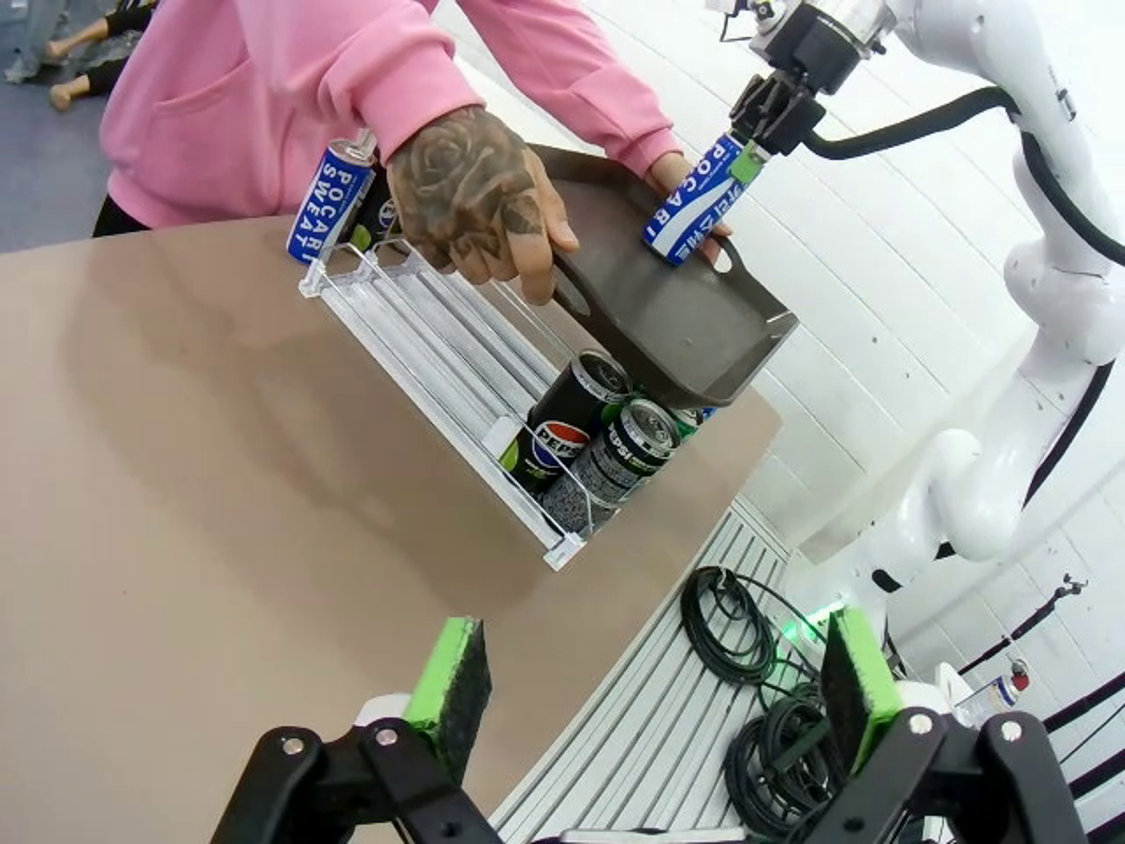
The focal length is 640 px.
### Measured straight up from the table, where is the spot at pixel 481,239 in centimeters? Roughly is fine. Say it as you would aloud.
Twenty-one centimetres.

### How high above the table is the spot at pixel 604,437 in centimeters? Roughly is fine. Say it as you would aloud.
Twelve centimetres.

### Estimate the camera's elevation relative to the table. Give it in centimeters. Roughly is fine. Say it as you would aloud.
Thirty-eight centimetres.

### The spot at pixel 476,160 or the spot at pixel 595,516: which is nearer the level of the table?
The spot at pixel 595,516.

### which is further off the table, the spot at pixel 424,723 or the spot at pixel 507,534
The spot at pixel 424,723.

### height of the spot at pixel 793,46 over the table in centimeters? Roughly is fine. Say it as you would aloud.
Forty-five centimetres.

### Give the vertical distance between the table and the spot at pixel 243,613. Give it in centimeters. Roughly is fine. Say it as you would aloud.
Zero centimetres.

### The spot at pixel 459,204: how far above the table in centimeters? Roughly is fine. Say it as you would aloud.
Twenty-three centimetres.

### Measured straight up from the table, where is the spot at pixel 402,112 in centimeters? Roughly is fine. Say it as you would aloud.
Twenty-five centimetres.

